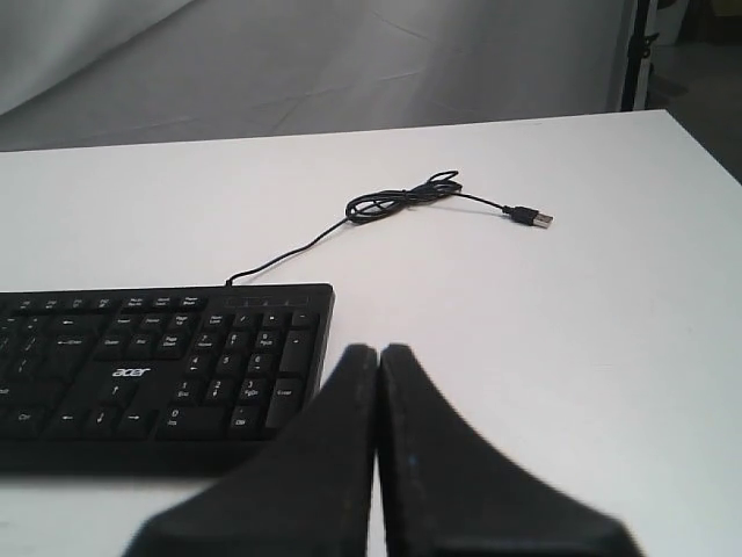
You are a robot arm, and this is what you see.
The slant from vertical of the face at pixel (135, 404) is 88 degrees.
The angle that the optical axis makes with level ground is 37 degrees.
